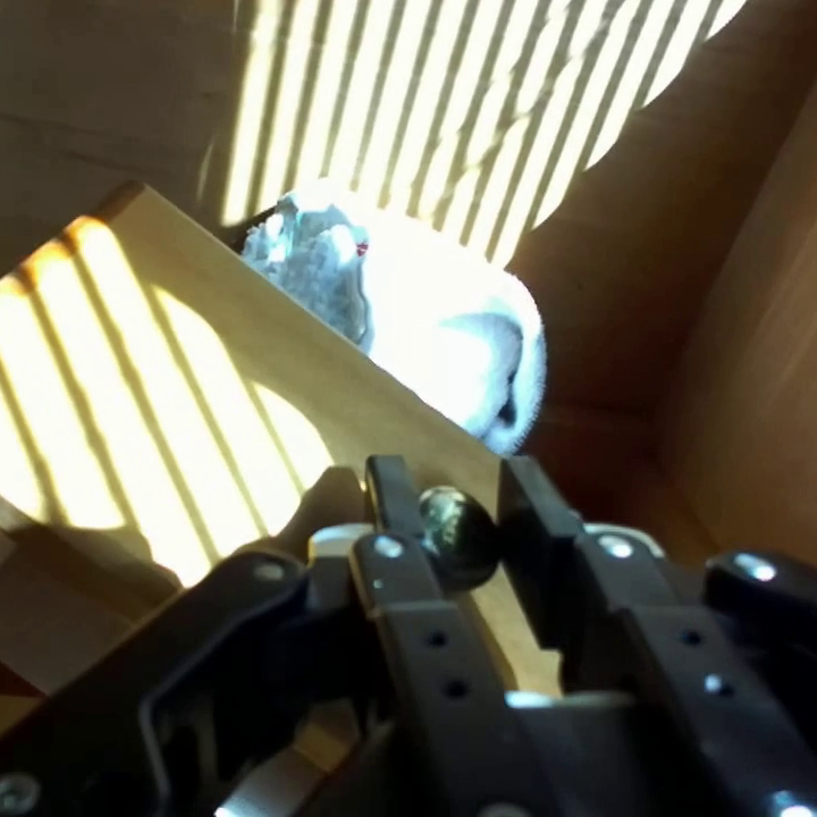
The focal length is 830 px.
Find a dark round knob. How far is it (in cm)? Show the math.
Pixel: (463, 545)
Edge pixels: (434, 487), (482, 583)
Size in the image = sqrt((482 - 434)^2 + (583 - 487)^2) = 107 px
Actual size: about 2.1 cm
Distance from the camera = focal length * actual size / size in the image = 830 * 2.1 / 107 = 16.3 cm
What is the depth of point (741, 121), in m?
0.355
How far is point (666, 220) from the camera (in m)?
0.378
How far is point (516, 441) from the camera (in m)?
0.374
